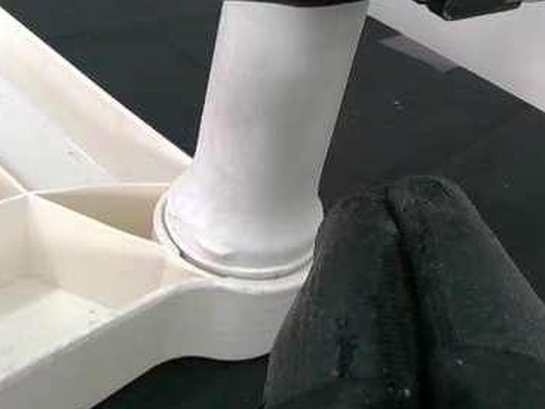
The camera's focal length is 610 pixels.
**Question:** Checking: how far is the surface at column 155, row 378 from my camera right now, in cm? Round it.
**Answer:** 20 cm.

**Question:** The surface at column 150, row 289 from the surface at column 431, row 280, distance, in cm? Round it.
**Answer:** 14 cm.

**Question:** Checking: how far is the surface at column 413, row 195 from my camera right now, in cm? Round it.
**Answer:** 8 cm.

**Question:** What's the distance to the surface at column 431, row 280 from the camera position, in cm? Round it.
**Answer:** 7 cm.

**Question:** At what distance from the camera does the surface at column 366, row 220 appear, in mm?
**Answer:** 79 mm.

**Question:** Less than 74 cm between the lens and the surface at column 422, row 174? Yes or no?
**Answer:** Yes.

